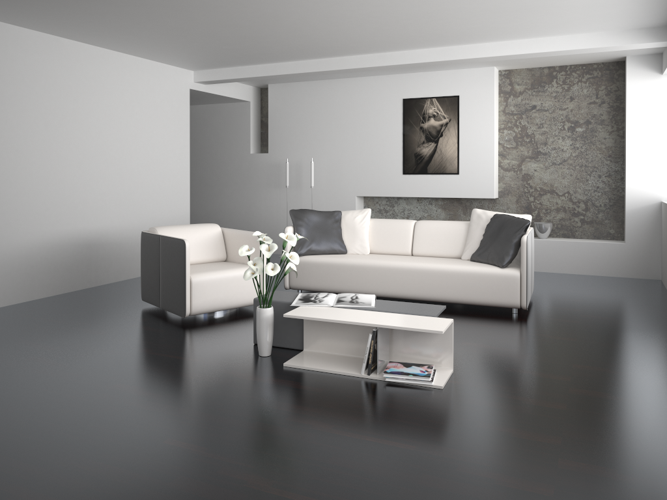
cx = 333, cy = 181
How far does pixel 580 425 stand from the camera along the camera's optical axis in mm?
2649

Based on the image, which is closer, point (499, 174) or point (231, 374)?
point (231, 374)

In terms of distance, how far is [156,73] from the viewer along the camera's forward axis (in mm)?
6771

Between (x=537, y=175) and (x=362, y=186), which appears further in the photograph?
(x=362, y=186)

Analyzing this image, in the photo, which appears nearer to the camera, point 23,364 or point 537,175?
point 23,364

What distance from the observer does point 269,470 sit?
2.25 meters

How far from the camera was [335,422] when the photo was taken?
2.68m

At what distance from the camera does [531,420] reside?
2705 mm

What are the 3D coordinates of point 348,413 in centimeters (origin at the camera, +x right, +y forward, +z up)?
(7, 278, -113)

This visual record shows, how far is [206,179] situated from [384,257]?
4.35 metres

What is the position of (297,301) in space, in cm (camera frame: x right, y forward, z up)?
(-24, 377, -79)

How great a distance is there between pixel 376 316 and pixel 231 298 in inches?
66.0

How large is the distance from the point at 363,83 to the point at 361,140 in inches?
31.1

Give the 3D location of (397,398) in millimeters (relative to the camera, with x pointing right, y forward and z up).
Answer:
(333, 2974, -1125)

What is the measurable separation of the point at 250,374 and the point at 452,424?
48.3 inches

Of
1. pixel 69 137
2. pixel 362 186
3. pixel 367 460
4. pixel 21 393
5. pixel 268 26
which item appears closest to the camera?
pixel 367 460

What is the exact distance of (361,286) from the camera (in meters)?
5.22

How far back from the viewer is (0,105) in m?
5.02

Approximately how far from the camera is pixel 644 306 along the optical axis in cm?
504

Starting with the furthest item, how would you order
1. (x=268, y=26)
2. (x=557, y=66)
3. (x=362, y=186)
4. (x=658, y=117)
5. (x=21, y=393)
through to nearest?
(x=362, y=186)
(x=557, y=66)
(x=658, y=117)
(x=268, y=26)
(x=21, y=393)

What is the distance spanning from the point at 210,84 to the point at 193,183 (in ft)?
6.48

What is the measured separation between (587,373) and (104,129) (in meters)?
5.04

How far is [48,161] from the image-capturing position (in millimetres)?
5451
